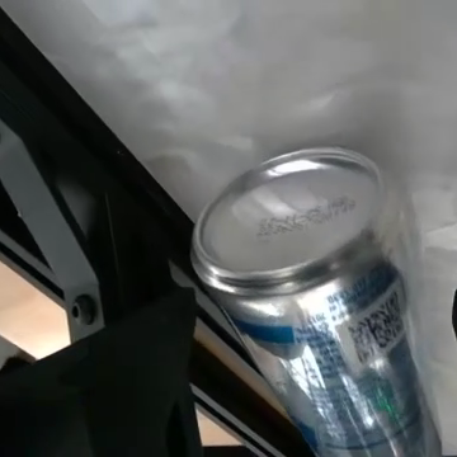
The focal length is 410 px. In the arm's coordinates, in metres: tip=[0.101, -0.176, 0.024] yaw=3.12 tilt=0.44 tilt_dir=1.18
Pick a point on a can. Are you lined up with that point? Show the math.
Can: pixel (297, 239)
Where the gripper would land: (320, 304)
Gap right in the image ~ -0.006 m
Gap up in the image ~ 0.028 m
Image right, in the arm's axes = (cos(yaw), sin(yaw)) = (cos(3.12), sin(3.12)) = (-1.000, 0.022)
Image up, in the arm's axes = (-sin(yaw), cos(yaw)) = (-0.022, -1.000)
Move = gap right * image right + gap up * image up = -0.006 * (-1.000, 0.022) + 0.028 * (-0.022, -1.000) = (0.005, -0.028) m
Goal = tip + move = (0.101, -0.176) + (0.005, -0.028) = (0.106, -0.204) m
Length of the move = sqrt(0.005**2 + (-0.028)**2) = 0.028 m
Lined up (within 0.02 m)? 0.028 >= 0.02, so no
